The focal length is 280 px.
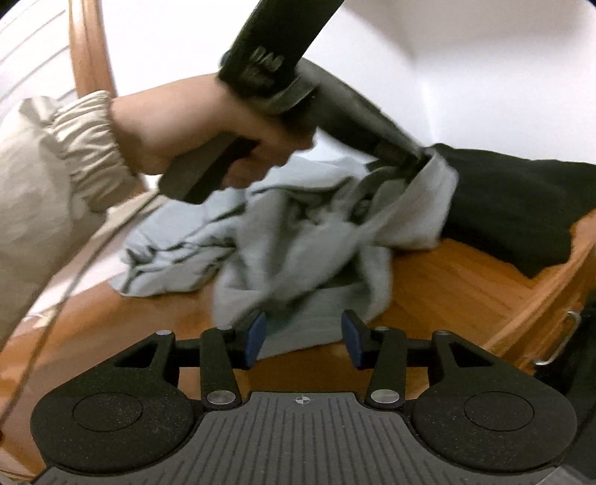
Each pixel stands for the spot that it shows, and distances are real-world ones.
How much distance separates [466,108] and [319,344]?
49.5 centimetres

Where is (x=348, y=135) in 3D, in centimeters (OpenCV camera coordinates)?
(2.3, -6.2, 13.9)

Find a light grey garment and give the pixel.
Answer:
[298, 238]

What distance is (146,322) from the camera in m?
0.271

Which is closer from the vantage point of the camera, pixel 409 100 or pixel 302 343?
pixel 302 343

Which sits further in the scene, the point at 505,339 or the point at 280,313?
the point at 280,313

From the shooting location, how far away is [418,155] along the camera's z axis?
0.166 meters

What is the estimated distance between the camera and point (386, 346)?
8.2cm

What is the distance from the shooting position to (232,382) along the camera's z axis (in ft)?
0.207

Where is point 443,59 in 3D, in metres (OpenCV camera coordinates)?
(0.260, -0.364, 0.386)

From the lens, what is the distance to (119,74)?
328 mm

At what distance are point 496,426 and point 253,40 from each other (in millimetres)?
168

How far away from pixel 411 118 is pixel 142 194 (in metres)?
0.525

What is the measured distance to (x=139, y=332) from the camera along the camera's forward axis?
253mm

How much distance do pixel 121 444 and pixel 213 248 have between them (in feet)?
1.126

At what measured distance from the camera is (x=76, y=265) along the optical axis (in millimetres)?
419

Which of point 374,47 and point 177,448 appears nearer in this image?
point 177,448

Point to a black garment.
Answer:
(514, 209)

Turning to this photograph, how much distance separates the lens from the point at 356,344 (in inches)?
3.84
